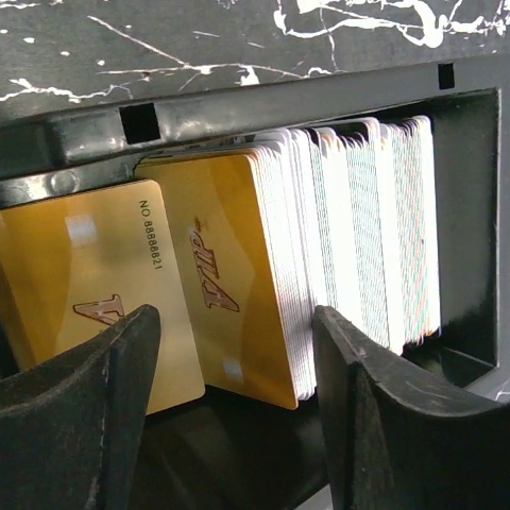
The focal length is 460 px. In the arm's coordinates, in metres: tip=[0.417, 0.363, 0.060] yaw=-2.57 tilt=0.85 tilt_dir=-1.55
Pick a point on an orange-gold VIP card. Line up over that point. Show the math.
Orange-gold VIP card: pixel (85, 252)
Spot straight below the gripper: (215, 305)
Error right in the image ≈ -0.039 m
Error up in the image ≈ 0.019 m
Image right, in the arm's axes = (cos(yaw), sin(yaw)) = (cos(-2.57), sin(-2.57)) = (-0.841, -0.541)
Image up, in the arm's axes = (-sin(yaw), cos(yaw)) = (0.541, -0.841)
Move = error right × image right + error up × image up = -0.039 × (-0.841, -0.541) + 0.019 × (0.541, -0.841) = (0.043, 0.005) m
Target = tip + move = (0.417, 0.363) + (0.043, 0.005) = (0.460, 0.368) m
Distance to move = √(0.043² + 0.005²) = 0.043 m
Lined up to begin with (within 0.02 m)? 0.043 ≥ 0.02, so no
